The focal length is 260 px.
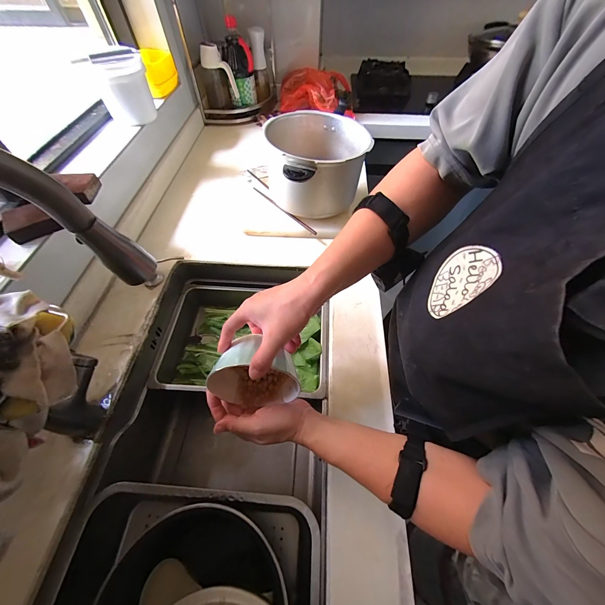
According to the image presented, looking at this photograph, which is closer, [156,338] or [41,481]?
[41,481]

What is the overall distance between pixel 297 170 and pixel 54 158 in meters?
0.533

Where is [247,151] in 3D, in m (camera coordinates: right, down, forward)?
(-0.178, -0.490, 0.858)

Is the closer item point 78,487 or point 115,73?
point 78,487

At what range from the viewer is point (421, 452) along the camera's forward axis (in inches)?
11.58

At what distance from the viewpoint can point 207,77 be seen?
88.6cm

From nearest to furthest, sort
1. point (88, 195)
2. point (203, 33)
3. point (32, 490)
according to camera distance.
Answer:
point (32, 490)
point (88, 195)
point (203, 33)

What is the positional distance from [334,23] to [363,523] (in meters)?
1.570

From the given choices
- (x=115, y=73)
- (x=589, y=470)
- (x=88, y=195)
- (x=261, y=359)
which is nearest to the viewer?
(x=589, y=470)

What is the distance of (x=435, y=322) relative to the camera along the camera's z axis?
0.769ft

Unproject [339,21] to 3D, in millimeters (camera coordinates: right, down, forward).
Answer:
(146, -1111, 1042)

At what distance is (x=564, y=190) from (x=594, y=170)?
16 mm

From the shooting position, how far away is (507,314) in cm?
15.6

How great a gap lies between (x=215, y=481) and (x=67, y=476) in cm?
25.4

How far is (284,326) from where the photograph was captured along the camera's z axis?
0.298 m

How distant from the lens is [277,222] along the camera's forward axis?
0.664 meters

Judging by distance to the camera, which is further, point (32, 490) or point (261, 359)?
point (32, 490)

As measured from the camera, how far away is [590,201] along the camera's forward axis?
15.9 centimetres

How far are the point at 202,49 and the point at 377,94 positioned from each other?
0.706m

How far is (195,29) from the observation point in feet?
2.815

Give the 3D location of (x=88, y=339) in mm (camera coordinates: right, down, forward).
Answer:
(-410, 71, 506)

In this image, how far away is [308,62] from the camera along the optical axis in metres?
1.138

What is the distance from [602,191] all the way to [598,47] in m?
0.087
